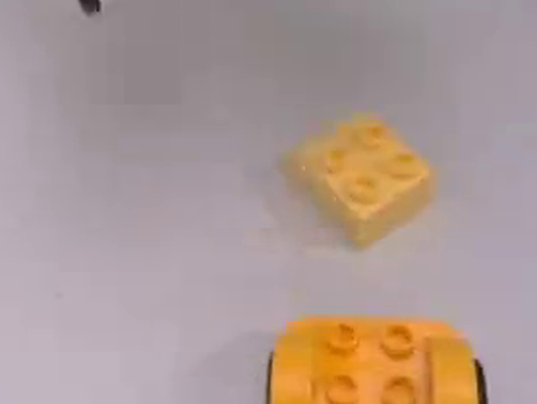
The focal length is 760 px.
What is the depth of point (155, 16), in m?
0.359
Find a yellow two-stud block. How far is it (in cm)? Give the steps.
Pixel: (360, 171)
Endpoints: (327, 133), (405, 221)
Size in pixels = sqrt((405 - 327)**2 + (221 - 133)**2) = 118 px
Physical size ~ 4.2 cm
Depth = focal length * physical size / size in pixels = 760 * 4.2 / 118 = 27.1 cm
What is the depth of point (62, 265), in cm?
28.4
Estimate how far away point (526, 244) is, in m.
0.257
